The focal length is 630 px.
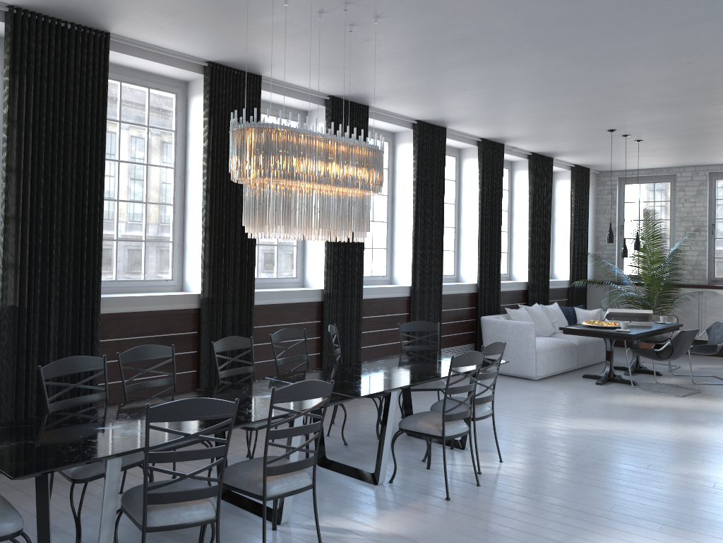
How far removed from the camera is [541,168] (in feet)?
34.0

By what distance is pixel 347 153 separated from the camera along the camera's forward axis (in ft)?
13.7

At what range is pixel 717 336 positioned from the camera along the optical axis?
8460 millimetres

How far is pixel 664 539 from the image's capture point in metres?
3.57

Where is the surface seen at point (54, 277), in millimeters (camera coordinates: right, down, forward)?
(-2292, 232, 4674)

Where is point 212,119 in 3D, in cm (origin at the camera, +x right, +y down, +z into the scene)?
(-135, -115, 569)

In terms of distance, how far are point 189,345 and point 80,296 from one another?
43.8 inches

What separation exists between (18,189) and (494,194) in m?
6.55

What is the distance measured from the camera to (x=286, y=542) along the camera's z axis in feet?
11.3

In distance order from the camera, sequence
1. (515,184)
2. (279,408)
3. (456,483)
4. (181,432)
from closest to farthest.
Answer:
1. (181,432)
2. (279,408)
3. (456,483)
4. (515,184)

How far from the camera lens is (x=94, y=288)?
16.0 ft

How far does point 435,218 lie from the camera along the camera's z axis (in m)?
8.22

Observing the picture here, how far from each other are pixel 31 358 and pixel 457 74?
4323mm

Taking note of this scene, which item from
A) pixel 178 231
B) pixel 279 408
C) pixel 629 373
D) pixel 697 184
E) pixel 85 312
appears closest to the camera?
pixel 279 408

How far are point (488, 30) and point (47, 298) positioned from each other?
3845 mm

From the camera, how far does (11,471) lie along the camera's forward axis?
2512mm

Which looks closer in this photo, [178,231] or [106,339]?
[106,339]

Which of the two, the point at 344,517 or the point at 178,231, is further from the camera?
the point at 178,231

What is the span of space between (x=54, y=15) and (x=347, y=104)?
10.4 ft

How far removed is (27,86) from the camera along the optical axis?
14.9 ft

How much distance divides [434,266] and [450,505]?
4437 mm

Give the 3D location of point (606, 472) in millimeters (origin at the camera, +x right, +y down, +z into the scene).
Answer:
(1833, 1693, 4686)

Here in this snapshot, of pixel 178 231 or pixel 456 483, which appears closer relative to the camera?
pixel 456 483
